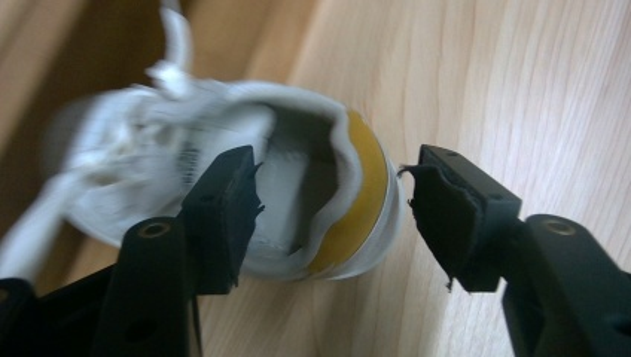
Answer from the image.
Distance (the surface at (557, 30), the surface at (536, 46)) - 13 millimetres
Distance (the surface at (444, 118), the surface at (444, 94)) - 13 millimetres
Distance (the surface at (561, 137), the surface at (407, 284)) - 100 millimetres
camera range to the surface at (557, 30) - 160 millimetres
